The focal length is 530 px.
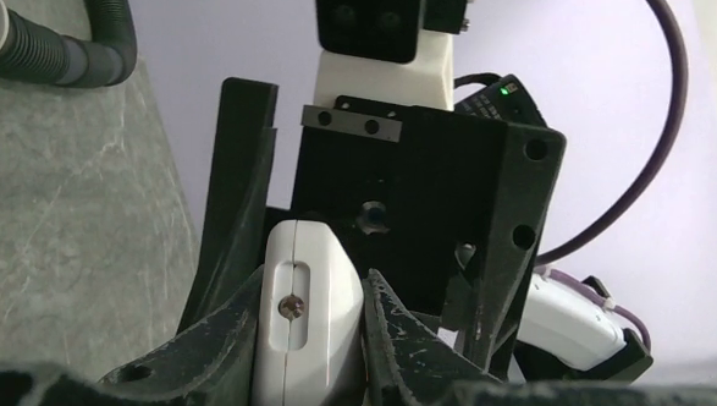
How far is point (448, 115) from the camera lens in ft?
0.68

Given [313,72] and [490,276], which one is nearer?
[490,276]

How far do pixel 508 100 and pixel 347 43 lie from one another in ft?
0.35

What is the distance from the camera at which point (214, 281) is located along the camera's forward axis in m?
0.17

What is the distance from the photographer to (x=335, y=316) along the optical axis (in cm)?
10.2

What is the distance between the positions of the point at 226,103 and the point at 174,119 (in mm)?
672

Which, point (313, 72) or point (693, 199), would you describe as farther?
point (693, 199)

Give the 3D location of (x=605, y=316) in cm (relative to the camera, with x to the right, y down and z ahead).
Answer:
(21.0, 9.6, 45.0)

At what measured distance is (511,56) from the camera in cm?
85.8

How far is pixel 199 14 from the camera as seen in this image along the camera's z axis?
2.731 ft

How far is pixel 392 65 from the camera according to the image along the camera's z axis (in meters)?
0.22

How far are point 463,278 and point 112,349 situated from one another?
14.22 inches

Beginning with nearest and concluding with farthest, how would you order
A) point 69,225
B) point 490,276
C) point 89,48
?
1. point 490,276
2. point 69,225
3. point 89,48

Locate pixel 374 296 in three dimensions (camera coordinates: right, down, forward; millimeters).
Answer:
(4, 22, 124)

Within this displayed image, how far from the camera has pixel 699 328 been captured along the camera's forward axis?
3.016 feet

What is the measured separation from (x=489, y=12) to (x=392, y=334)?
2.771 feet

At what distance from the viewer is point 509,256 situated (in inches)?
7.15

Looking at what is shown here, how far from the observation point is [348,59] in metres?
0.22

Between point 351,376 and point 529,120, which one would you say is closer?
point 351,376

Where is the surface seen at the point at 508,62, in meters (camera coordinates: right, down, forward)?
(0.243, -0.226, 0.863)

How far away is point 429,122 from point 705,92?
2.943 ft

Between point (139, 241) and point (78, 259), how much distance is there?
13.5cm

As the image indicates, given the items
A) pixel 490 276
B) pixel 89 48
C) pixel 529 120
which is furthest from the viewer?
pixel 89 48
